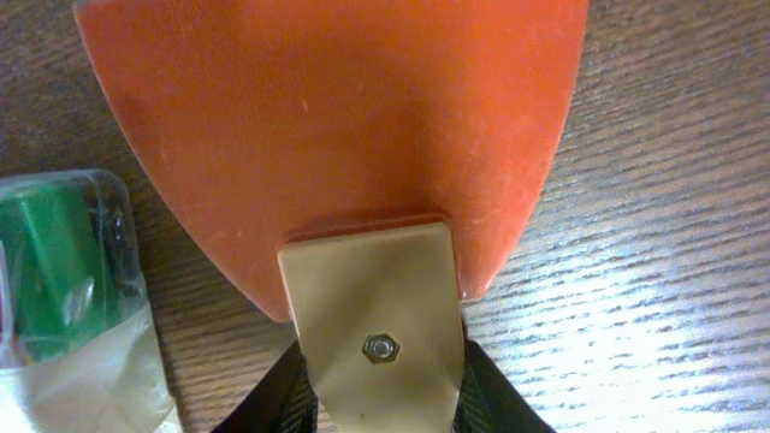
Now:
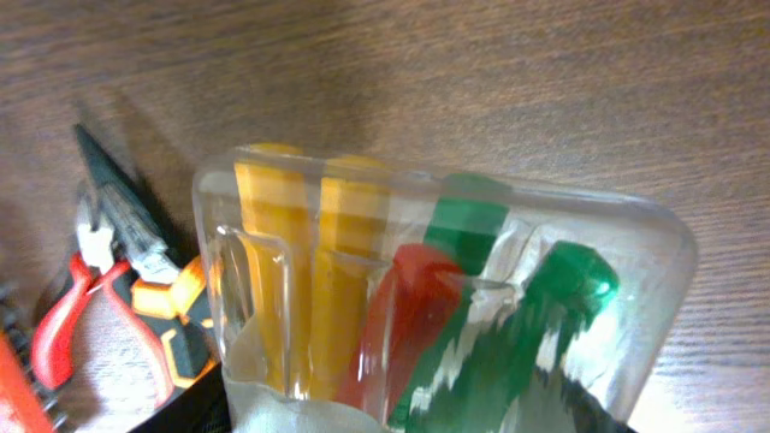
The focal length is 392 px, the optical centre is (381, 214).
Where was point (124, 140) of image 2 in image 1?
out of view
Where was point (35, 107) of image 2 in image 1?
out of view
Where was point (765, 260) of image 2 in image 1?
[654, 244]
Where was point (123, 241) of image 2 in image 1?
out of view
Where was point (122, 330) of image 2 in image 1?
out of view
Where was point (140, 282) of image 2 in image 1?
out of view
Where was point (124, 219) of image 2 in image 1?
out of view
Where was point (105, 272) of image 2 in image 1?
out of view
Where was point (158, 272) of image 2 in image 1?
out of view
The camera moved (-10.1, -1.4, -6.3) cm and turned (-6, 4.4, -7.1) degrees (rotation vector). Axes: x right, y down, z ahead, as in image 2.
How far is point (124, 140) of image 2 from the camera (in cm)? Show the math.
In image 1: out of view, so can't triangulate
Depth by eye ≈ 15.4 cm
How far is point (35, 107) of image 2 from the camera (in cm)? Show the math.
In image 1: out of view, so can't triangulate
Depth by eye ≈ 15.2 cm
